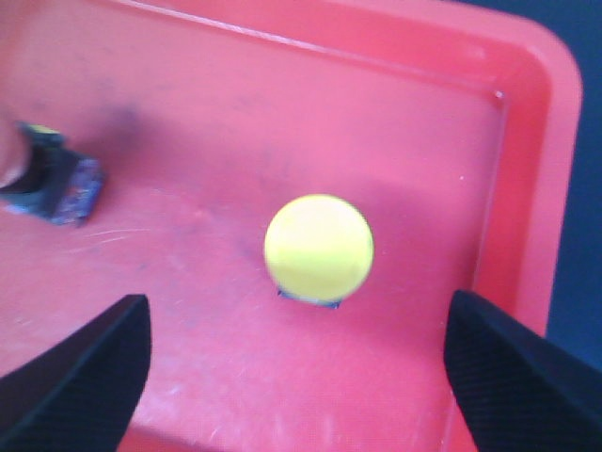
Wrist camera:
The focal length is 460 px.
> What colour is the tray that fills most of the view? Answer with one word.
Red
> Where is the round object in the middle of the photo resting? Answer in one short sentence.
It is inside the tray.
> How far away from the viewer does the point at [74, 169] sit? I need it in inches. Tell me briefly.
From the viewpoint of this photo, the point at [74, 169] is 8.6 inches away.
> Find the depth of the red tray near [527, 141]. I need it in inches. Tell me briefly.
The camera is separated from the red tray near [527, 141] by 9.3 inches.
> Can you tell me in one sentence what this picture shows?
A close view from above into a glossy red tray holding a yellow-green round-topped object and a dark, shiny object at the left, with dark gripper fingers at the bottom corners.
